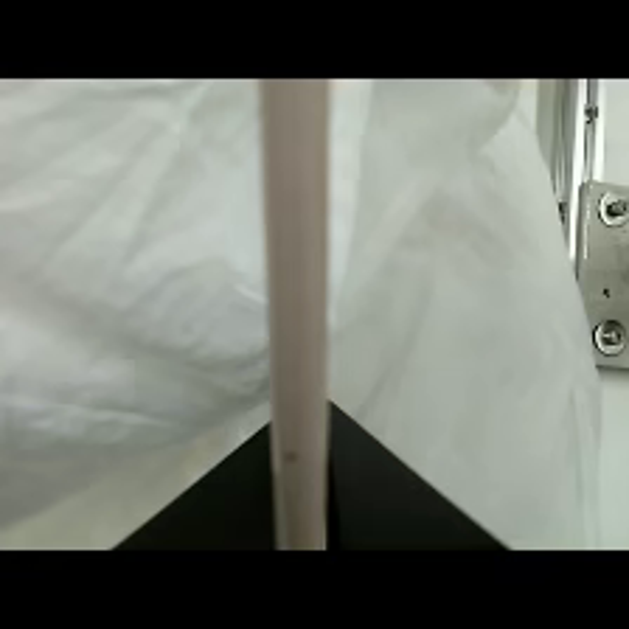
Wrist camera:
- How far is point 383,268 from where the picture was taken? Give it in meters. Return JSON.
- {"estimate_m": 0.323}
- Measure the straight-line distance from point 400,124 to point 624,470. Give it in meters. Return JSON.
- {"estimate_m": 0.231}
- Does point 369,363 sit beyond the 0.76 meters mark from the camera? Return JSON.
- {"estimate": false}
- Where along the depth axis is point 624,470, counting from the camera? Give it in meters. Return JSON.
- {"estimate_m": 0.380}
